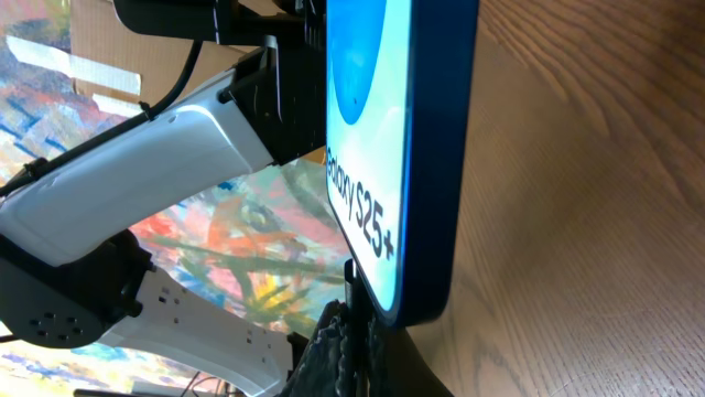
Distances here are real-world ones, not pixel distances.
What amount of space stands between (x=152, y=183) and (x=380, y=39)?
0.734 feet

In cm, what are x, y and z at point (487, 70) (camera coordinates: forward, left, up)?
(45.4, -17.6, 16.1)

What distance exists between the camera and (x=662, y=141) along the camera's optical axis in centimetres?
25.1

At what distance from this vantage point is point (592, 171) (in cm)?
29.4

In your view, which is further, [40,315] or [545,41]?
[545,41]

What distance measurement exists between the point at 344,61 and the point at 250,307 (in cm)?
139.5

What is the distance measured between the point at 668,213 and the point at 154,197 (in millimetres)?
345

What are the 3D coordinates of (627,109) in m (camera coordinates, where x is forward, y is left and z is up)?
(0.279, -0.220, 0.069)

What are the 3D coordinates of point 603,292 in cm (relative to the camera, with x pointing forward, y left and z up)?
(26.3, -18.9, -7.1)

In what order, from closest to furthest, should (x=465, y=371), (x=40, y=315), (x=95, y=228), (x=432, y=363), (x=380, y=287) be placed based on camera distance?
(x=380, y=287) < (x=95, y=228) < (x=40, y=315) < (x=465, y=371) < (x=432, y=363)

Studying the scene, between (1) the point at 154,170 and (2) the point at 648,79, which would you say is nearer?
(1) the point at 154,170

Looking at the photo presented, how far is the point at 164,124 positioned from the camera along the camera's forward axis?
21.7cm

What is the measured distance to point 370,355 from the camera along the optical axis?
0.065 meters

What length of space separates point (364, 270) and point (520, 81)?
1.323 ft

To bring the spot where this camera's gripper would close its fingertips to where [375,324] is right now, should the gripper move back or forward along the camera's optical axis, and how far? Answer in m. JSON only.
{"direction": "back", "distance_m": 0.020}

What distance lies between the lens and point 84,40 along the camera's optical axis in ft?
2.226

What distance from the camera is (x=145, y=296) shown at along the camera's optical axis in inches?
12.93

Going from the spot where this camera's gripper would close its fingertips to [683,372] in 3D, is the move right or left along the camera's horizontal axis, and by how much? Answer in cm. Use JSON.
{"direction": "right", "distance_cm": 20.0}

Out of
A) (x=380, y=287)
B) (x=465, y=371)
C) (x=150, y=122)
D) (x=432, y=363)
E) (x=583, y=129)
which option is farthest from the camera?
(x=432, y=363)

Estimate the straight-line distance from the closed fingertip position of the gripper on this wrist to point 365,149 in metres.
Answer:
0.054

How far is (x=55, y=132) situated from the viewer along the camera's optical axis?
2.634ft

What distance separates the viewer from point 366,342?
0.071 meters

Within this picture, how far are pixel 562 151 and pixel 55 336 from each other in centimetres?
45.7

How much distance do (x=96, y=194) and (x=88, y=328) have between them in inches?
5.08

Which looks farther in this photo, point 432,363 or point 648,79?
point 432,363

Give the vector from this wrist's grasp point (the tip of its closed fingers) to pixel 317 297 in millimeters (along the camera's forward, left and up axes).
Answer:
(1236, 116, -338)

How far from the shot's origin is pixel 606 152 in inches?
11.25
